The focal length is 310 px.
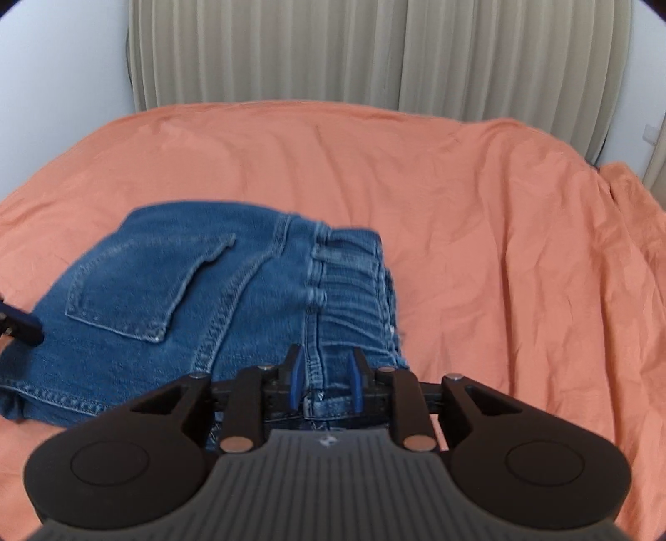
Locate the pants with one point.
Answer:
(187, 300)

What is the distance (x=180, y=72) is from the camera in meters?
1.062

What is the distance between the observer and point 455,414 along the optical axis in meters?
0.072

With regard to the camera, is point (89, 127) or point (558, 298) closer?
point (558, 298)

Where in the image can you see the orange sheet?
[458, 229]

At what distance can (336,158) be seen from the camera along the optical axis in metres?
0.493

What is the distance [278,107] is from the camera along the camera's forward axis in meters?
0.685

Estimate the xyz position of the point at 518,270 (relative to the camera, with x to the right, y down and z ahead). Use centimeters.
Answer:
(23.7, -1.2, 32.6)

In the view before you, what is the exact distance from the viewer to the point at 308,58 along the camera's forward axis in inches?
40.47

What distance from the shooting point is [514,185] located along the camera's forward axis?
440 mm

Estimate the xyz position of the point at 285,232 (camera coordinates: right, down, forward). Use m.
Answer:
(-0.037, -0.042, 0.269)

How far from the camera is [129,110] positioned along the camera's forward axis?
114.7 centimetres

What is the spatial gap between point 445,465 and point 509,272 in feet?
1.103

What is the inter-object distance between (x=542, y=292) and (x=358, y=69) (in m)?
1.160

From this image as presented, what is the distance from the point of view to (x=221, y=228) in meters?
0.266

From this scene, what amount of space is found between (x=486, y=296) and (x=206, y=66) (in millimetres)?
1424

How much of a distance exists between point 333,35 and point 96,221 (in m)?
1.132

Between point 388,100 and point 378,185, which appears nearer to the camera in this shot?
point 378,185

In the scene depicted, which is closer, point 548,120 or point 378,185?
point 378,185
